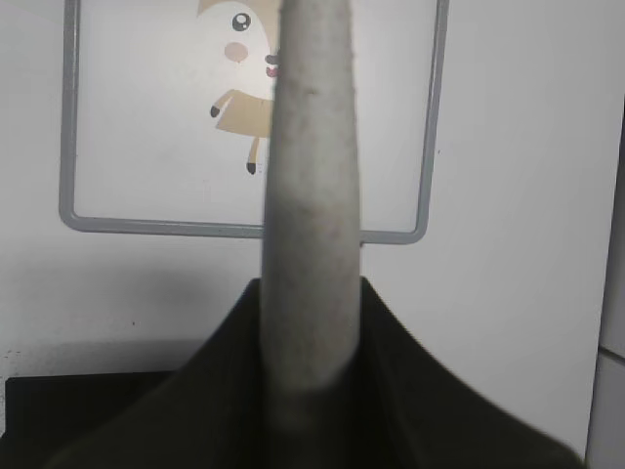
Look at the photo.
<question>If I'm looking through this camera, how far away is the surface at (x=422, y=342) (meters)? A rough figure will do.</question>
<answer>The depth is 0.33 m.</answer>
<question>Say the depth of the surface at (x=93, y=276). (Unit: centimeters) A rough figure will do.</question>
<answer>Maybe 29 cm.</answer>
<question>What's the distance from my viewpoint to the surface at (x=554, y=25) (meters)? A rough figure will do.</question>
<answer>Around 0.32 m.</answer>
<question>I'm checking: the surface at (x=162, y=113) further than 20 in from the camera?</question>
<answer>no</answer>
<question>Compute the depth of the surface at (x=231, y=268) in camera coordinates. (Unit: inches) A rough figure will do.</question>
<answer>Approximately 12 in.</answer>
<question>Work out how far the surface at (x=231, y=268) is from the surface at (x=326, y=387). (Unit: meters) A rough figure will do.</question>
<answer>About 0.22 m apart.</answer>
